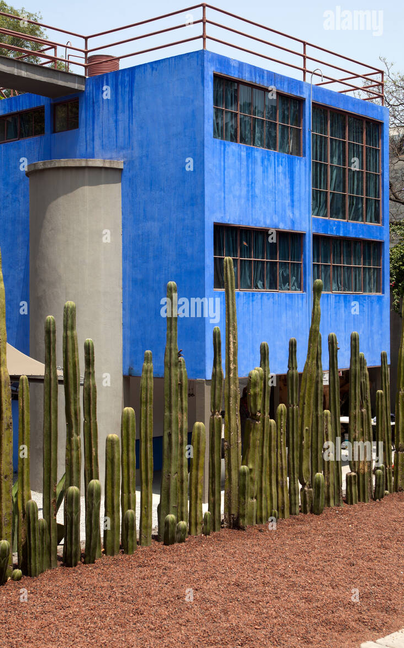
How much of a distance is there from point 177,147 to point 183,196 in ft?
3.22

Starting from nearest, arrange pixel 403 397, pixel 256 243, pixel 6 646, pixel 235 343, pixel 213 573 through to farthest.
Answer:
pixel 6 646
pixel 213 573
pixel 235 343
pixel 403 397
pixel 256 243

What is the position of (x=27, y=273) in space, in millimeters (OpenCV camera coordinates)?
(-4094, -1182, 18066)

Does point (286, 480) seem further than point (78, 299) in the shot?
No

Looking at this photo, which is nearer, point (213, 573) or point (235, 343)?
point (213, 573)

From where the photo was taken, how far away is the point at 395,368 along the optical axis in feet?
80.6

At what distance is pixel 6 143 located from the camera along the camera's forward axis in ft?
62.1

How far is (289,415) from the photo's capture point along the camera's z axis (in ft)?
37.5

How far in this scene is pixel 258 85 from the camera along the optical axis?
1615cm

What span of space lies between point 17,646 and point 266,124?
1247 cm

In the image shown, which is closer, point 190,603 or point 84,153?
point 190,603

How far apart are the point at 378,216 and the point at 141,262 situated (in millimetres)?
7386

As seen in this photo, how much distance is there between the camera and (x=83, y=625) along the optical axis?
7158 mm

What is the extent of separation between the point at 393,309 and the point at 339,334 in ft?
21.9

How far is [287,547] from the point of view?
9832mm

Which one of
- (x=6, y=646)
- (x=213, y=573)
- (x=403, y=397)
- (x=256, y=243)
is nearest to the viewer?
(x=6, y=646)

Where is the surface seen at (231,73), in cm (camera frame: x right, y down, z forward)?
(59, -499, 1545)

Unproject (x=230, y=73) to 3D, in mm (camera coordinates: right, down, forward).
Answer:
(560, -4984, 15414)

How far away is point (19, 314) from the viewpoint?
1822cm

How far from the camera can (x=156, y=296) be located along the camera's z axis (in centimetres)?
1559

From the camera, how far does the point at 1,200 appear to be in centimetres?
1892

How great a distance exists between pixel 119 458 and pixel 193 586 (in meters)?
2.12

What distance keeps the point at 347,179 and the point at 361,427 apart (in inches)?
331
